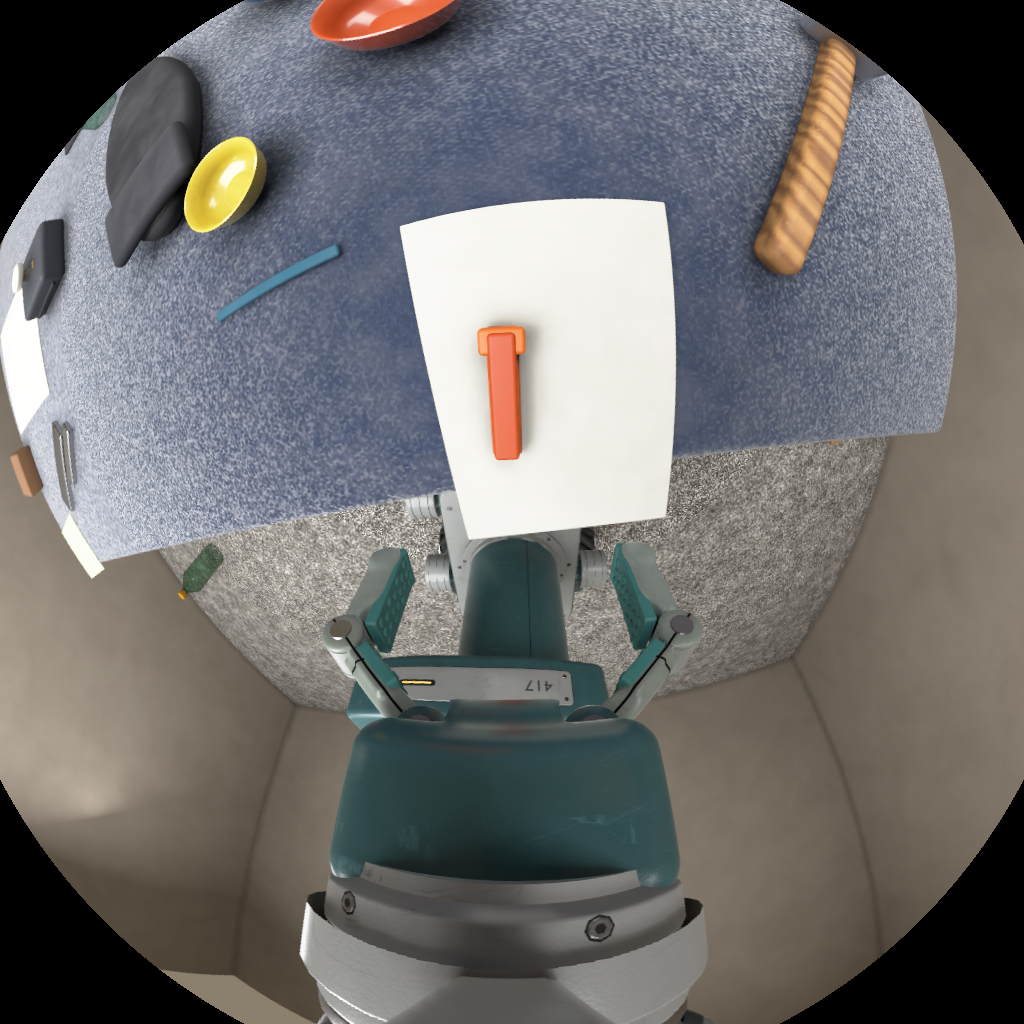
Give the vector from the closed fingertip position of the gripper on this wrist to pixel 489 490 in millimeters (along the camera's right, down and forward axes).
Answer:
(-18, -35, 162)

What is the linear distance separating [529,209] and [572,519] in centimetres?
24.3

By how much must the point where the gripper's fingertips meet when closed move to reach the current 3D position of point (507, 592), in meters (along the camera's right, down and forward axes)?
(-0.006, 0.103, 0.390)

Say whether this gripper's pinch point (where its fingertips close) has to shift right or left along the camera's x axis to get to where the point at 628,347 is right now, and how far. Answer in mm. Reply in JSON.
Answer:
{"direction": "right", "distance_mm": 82}

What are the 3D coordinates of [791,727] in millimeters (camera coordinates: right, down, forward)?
(1824, 1407, 1437)

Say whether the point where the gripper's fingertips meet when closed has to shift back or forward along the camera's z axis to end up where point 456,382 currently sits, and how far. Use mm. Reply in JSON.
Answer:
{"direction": "forward", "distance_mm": 113}

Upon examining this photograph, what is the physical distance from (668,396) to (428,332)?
17.9 cm

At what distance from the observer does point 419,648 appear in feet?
5.315

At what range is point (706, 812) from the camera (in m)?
1.226

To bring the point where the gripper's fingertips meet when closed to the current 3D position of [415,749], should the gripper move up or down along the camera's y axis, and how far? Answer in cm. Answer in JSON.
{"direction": "down", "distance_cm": 2.2}

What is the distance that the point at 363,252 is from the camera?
17.8cm

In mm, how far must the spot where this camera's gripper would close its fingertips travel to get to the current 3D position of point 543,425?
156

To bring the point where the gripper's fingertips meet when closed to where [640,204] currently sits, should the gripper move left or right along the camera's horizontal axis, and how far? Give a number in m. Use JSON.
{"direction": "right", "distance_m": 0.086}

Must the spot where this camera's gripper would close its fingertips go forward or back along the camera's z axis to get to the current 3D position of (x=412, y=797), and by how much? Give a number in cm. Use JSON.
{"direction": "back", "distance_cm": 7.9}

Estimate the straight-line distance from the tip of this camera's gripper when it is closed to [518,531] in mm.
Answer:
185

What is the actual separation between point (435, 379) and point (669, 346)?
0.170 metres

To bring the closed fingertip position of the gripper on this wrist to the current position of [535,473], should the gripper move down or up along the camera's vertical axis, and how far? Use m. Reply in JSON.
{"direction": "up", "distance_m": 0.047}

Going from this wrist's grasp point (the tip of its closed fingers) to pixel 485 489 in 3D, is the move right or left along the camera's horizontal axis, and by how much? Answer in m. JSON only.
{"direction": "left", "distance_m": 0.021}

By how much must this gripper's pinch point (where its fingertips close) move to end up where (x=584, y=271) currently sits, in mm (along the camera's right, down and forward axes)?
(48, -175, 68)

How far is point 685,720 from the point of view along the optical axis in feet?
5.805
